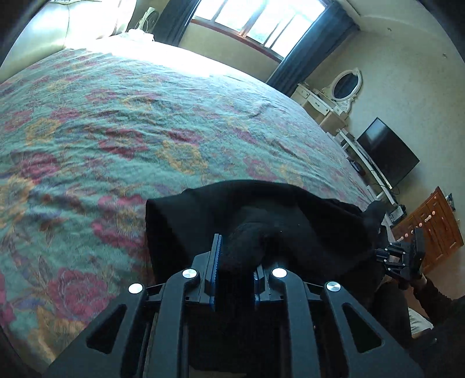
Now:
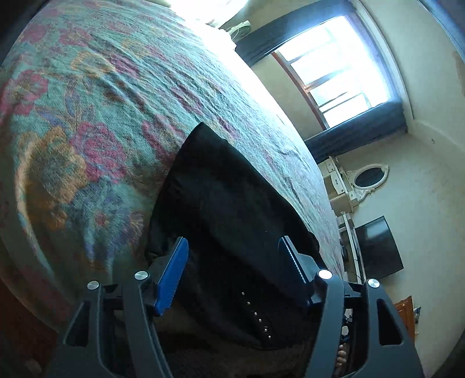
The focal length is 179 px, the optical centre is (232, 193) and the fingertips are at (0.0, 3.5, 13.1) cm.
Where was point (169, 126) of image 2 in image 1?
[120, 203]
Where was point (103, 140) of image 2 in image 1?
[76, 286]
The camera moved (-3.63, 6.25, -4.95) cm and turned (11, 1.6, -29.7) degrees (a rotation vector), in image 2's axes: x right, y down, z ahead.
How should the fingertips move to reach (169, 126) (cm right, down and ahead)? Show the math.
Match in image 1: (120, 203)
Lens distortion: too large to triangulate
Depth: about 20.2 cm
Right of the camera: about -7.9 cm
Down from the camera: about -8.3 cm
From the fingertips = (right, down, depth) - fingertips = (-7.9, -8.3, 20.2) - (0.0, 3.5, 13.1) = (-7.9, -11.8, 7.1) cm
Between the fingers? no
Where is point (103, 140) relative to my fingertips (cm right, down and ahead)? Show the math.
Match in image 1: (76, 286)
Lens distortion: too large to triangulate
Depth: about 12.1 cm
Right of the camera: about -11.3 cm
Down from the camera: about -4.6 cm
From the fingertips = (right, down, depth) - fingertips = (-11.3, -4.6, 12.1) - (0.0, 3.5, 13.1) = (-11.3, -8.1, -1.0) cm
Between the fingers? no
